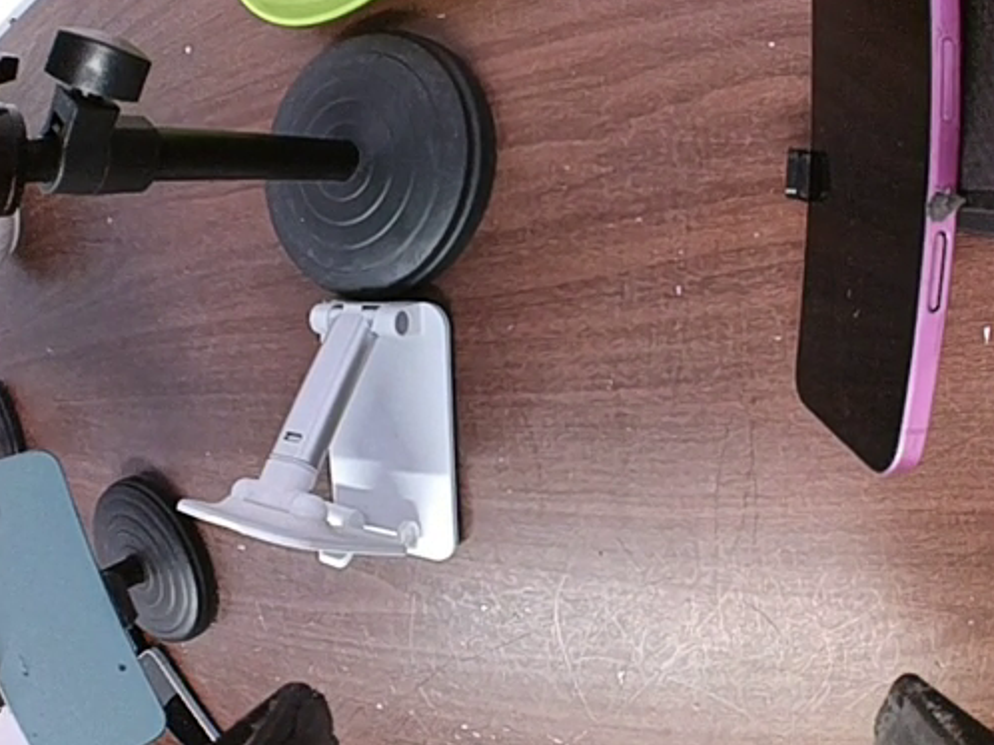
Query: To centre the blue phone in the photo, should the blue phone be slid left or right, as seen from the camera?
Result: right
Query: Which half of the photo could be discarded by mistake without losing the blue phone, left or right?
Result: right
